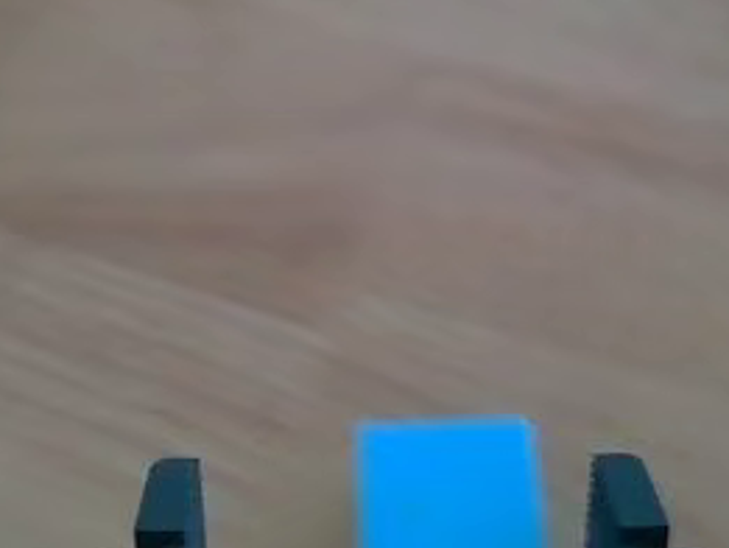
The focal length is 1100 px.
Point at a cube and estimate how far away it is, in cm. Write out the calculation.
Location: (448, 490)
Opposite edges: (357, 529), (541, 520)
Span in the image = √((541 - 357)² + (529 - 520)²) = 184 px
True span ≈ 3.0 cm
Distance from the camera = focal length × true span / span in the image = 1100 × 3.0 / 184 = 17.9 cm
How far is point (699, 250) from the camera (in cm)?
23.4
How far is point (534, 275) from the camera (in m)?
0.235
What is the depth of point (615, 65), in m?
0.259
